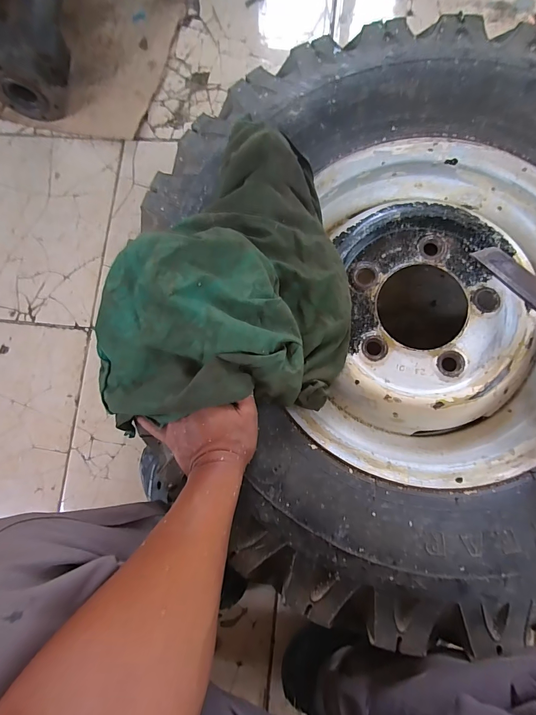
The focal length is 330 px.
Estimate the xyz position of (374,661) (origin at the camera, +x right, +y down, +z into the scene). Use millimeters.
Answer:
(124, 356, 385)

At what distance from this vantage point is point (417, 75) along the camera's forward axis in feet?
1.35

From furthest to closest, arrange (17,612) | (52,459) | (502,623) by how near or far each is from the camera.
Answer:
(52,459), (502,623), (17,612)

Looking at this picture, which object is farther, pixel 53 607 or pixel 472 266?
pixel 472 266

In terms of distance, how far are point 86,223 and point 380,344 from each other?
0.62 metres

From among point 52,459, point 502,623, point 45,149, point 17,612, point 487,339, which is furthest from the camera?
point 45,149

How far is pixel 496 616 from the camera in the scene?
34.1cm

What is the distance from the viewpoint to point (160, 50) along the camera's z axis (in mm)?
702

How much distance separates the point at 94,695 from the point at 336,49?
655 mm

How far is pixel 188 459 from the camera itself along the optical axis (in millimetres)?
344

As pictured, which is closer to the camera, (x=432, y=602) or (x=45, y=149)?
(x=432, y=602)

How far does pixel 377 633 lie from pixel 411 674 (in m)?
0.06

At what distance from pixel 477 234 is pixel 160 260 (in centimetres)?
39.8

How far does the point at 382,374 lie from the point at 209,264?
0.838 feet

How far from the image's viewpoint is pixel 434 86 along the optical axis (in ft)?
1.35

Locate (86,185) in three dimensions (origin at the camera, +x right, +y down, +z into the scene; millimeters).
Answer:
(-373, -353, 676)

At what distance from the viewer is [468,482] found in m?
0.38

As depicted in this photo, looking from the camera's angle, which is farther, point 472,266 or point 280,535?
point 472,266

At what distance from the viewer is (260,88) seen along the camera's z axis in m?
0.44

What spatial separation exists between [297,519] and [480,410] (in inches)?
10.35

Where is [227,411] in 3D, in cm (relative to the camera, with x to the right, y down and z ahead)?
(-4.2, 5.6, 34.0)

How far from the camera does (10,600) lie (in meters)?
0.16

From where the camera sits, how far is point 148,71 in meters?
0.70
